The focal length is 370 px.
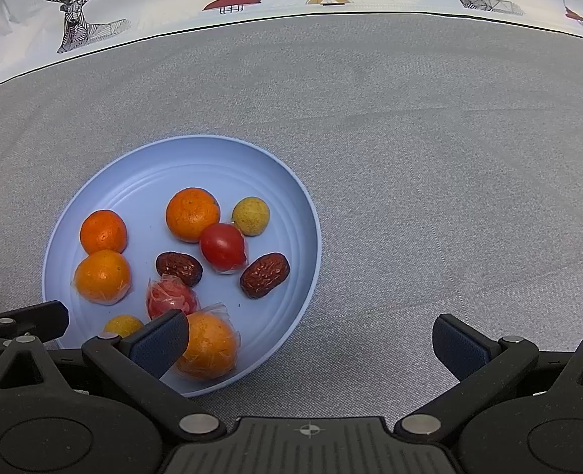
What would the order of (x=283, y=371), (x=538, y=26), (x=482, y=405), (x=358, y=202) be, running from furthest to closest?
(x=538, y=26), (x=358, y=202), (x=283, y=371), (x=482, y=405)

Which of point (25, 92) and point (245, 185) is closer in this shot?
point (245, 185)

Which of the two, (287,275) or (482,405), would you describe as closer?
(482,405)

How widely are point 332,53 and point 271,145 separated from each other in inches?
6.12

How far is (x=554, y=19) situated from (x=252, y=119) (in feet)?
1.839

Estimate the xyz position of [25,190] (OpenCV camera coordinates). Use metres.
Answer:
(-0.263, -0.044, 0.301)

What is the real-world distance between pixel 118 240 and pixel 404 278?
0.649 ft

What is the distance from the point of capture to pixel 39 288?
0.246 m

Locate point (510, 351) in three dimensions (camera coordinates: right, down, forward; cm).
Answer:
(5.4, 2.9, 8.0)

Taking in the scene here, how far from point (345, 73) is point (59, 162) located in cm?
30.3

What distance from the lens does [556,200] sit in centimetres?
26.3

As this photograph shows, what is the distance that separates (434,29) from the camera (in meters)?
0.406

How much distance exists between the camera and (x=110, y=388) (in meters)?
0.073

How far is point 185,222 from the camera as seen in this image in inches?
9.57

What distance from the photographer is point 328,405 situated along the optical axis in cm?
20.1

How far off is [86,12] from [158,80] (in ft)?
0.851

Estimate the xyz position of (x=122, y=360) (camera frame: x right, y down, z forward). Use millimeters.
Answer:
(-40, 29, 80)

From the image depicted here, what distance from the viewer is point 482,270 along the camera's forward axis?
23.7 cm

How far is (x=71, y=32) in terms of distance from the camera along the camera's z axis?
45.4cm

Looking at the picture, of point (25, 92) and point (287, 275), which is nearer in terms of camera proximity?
point (287, 275)

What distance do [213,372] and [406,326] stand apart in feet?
0.389

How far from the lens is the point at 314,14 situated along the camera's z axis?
0.426m

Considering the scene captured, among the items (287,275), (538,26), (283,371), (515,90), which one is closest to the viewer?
(283,371)
